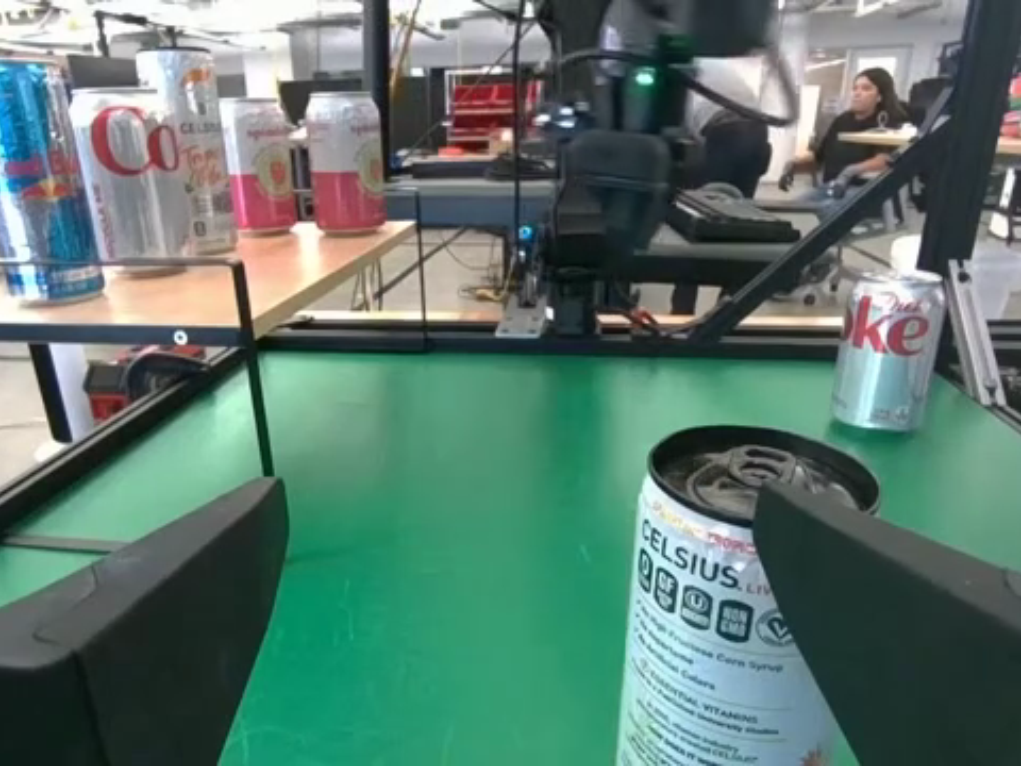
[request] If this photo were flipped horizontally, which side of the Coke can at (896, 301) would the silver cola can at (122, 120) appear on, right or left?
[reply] Right
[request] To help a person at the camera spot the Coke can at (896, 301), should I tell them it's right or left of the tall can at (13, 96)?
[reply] Right
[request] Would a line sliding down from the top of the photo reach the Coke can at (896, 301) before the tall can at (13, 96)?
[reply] No
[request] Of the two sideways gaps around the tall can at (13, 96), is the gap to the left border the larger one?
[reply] No
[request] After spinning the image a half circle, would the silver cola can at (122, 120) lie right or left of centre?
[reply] Right
